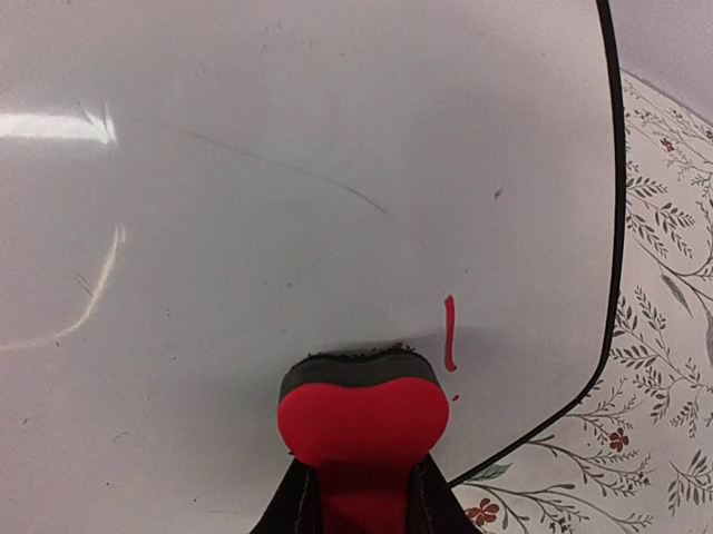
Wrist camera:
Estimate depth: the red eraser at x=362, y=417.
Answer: around 7.6 cm
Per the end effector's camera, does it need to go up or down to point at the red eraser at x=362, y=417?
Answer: up
